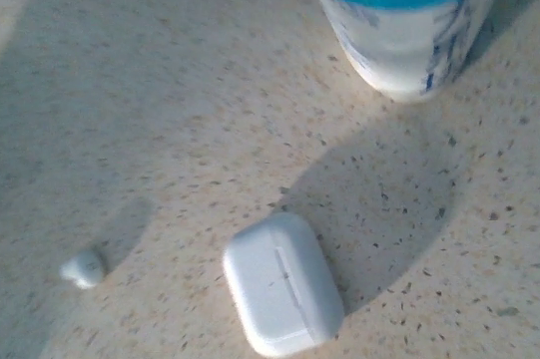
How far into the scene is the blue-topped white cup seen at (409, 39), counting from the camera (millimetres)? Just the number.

119

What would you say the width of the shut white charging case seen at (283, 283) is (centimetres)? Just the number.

4.3

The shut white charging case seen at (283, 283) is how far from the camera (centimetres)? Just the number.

16.3

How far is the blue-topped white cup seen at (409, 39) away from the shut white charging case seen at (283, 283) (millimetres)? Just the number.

99

